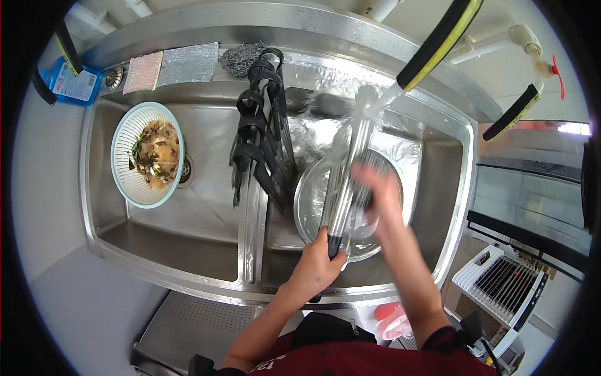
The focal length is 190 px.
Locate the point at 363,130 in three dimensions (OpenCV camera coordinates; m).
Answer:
(0.079, -0.077, 0.245)

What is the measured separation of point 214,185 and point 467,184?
75.2 cm

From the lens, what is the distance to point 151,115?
1.333 feet

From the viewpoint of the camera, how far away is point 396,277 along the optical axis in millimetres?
250

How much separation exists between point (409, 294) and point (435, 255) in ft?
1.065

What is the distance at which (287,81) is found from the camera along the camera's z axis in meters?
0.315

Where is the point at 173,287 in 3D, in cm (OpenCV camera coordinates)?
(-32.5, 24.7, 34.3)

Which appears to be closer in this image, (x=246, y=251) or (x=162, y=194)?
(x=246, y=251)

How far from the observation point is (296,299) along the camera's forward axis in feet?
0.788

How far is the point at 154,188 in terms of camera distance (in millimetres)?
474

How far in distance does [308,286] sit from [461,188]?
1.604 ft

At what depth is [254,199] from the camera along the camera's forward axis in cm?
34.2

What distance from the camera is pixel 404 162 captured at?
23.07 inches

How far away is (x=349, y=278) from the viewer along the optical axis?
19.18 inches

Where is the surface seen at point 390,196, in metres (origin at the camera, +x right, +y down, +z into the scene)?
(0.113, 0.012, 0.234)

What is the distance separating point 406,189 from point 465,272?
3.443 feet

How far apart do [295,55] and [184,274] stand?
0.525 metres

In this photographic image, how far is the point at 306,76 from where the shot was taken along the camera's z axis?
1.048 ft

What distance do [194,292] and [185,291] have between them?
0.099ft
